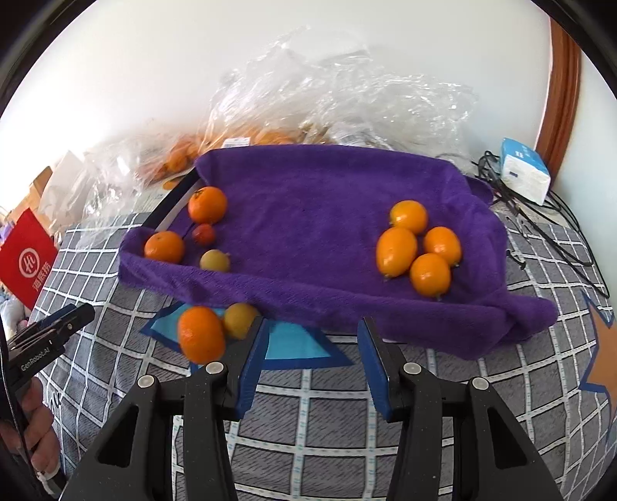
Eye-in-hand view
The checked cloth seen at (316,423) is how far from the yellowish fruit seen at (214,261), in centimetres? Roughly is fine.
14 cm
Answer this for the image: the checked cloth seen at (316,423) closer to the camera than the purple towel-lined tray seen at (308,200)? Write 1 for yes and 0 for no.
1
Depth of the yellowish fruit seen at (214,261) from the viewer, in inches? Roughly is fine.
The depth is 7 in.
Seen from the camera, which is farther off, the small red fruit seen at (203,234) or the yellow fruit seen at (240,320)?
Farther: the small red fruit
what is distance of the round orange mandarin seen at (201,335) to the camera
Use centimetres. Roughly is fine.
13 cm or so.
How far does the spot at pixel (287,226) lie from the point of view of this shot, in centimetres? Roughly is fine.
22 cm or so.
